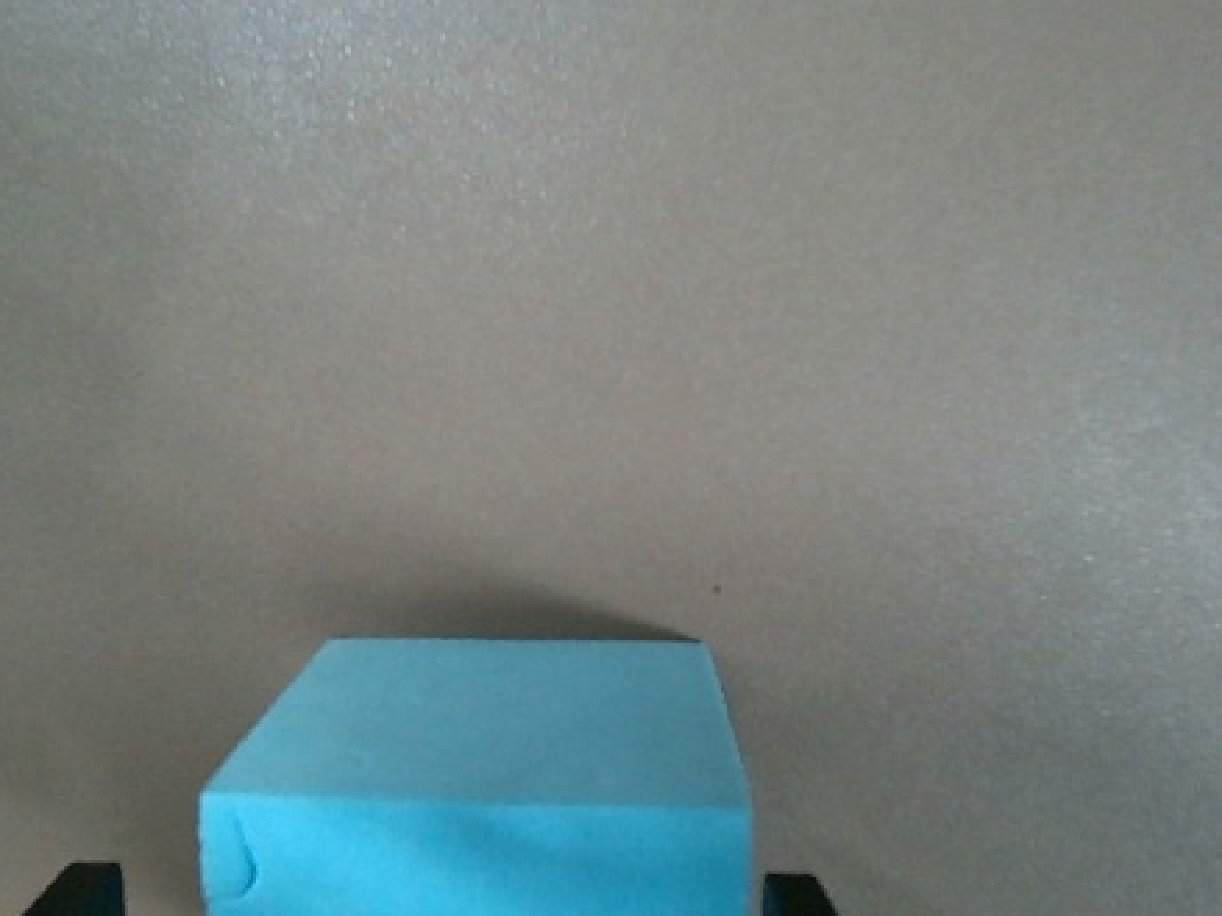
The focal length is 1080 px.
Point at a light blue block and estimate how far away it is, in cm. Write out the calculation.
Pixel: (477, 847)
Edges: (210, 907), (747, 907)
Size in the image = 747 - 210 = 537 px
Physical size: about 6.0 cm
Depth = focal length * physical size / size in the image = 1080 * 6.0 / 537 = 12.1 cm
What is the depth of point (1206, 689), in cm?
16.7
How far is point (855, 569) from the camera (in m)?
0.17
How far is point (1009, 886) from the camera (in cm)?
17.6
